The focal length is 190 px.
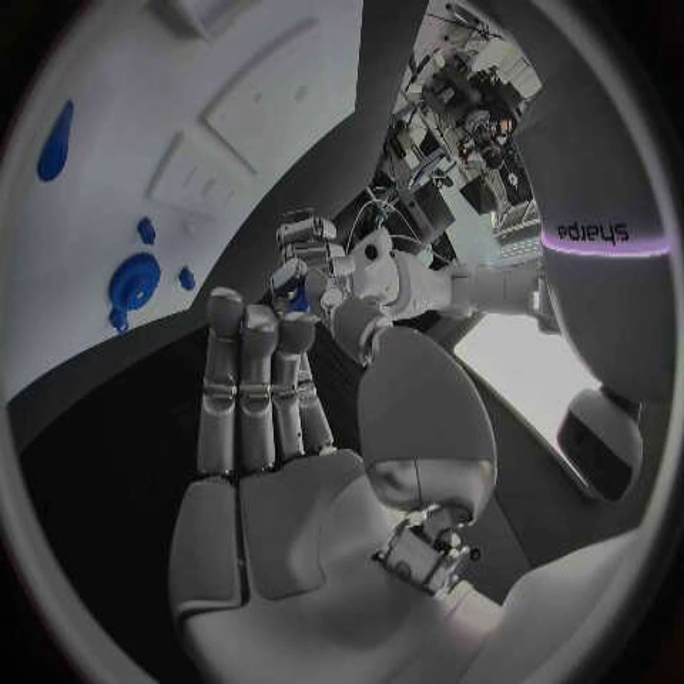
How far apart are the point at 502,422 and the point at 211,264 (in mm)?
2522

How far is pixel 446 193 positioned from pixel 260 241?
3.125 metres

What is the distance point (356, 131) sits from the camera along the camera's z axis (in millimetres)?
259

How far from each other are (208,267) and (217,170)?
16.9 cm

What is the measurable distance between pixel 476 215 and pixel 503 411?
7.534 ft

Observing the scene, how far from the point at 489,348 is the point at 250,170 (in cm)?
260.4

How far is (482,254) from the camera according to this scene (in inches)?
93.53

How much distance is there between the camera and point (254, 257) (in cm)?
40.2

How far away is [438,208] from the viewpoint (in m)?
1.051

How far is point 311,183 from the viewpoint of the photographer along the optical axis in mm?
322

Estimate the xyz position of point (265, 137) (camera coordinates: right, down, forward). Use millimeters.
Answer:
(-72, -167, 146)

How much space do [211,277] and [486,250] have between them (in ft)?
11.330

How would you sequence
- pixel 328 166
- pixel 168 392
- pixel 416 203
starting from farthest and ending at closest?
pixel 416 203 → pixel 168 392 → pixel 328 166

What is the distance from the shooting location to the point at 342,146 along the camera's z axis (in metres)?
0.274

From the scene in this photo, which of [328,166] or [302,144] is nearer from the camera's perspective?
[302,144]

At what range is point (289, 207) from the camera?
344 millimetres

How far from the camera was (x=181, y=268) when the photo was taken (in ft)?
0.667

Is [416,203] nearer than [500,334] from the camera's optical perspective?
Yes

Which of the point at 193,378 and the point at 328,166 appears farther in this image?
the point at 193,378

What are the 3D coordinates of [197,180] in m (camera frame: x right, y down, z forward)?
(-0.123, -0.115, 0.122)

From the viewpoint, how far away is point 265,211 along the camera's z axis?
28.7cm

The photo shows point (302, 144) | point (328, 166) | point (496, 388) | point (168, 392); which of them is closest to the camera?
point (302, 144)

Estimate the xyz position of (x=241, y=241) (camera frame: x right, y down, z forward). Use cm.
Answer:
(-16.8, -14.4, 30.2)
